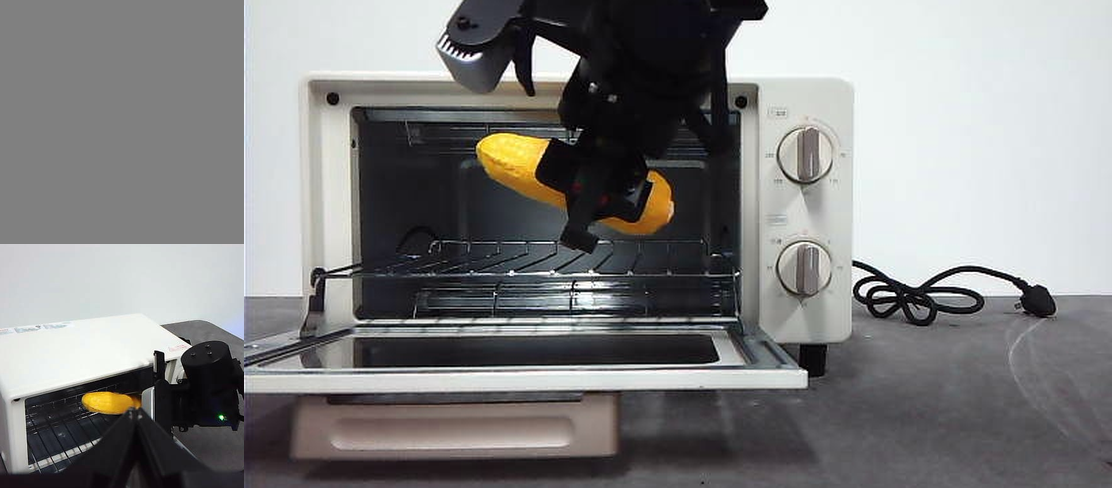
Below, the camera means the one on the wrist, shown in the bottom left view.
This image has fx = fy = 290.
In 3D, how far are the fingertips from the corn at pixel (108, 402)? Measure in centimetres.
Answer:
33.9 centimeters.
left shift needed to align gripper with the oven at pixel (80, 349)? Answer yes or no.
Answer:
Yes.
How far forward is the oven at pixel (80, 349), measured from the fingertips along where the gripper points? Measure in centimetres.
Answer:
35.8 centimeters.
